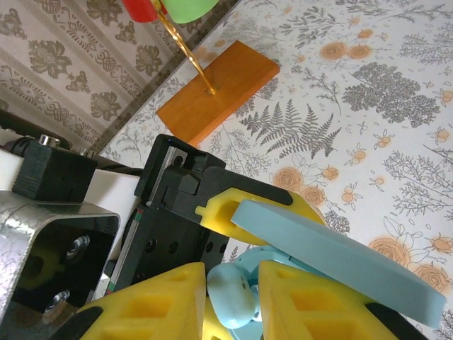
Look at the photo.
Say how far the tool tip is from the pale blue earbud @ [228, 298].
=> 0.9 cm
